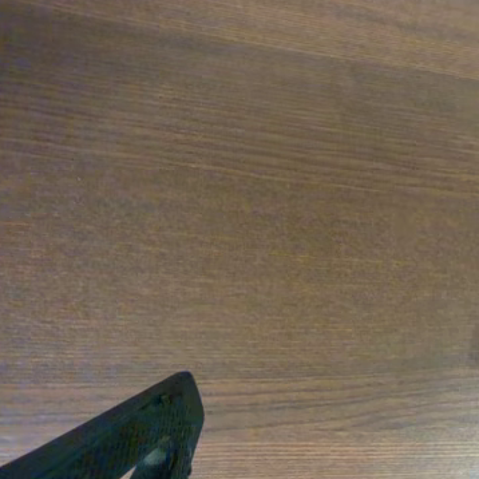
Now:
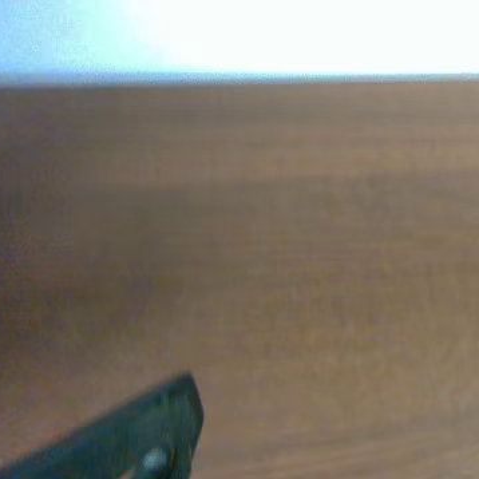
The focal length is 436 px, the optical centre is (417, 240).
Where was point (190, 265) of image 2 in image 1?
[116, 146]
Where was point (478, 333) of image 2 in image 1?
[441, 282]
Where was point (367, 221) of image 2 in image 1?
[341, 127]
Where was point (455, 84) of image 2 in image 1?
out of view
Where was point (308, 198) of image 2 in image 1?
[272, 83]
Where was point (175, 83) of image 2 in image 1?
out of view
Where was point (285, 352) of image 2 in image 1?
[226, 271]
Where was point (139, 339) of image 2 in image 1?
[50, 230]
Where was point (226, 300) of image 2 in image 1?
[160, 198]
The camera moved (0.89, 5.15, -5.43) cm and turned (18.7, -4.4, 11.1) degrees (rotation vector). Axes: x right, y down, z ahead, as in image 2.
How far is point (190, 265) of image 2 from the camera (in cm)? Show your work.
In image 1: (116, 146)
Lens distortion: small
Without the rotation = (116, 146) rotated by (-18.7, 4.4, -11.1) degrees = (163, 344)
Shift in y = 344 - 265 = 79 px
Pixels from centre = 344 - 240 = 104 px
Depth = (focal length * move down - pixels from centre * move ahead) / shift = (436 * 5.15 - 104 * (-5.43)) / 79 = (2245.4 - (-564.72)) / 79 = 2810.12 / 79 = 35.6 cm
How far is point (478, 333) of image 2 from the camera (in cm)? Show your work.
In image 1: (441, 282)
Lens distortion: small
Without the rotation = (441, 282) rotated by (-18.7, 4.4, -11.1) degrees = (502, 426)
Shift in y = 426 - 333 = 93 px
Pixels from centre = 426 - 240 = 186 px
Depth = (focal length * move down - pixels from centre * move ahead) / shift = (436 * 5.15 - 186 * (-5.43)) / 93 = (2245.4 - (-1009.98)) / 93 = 3255.38 / 93 = 35.0 cm
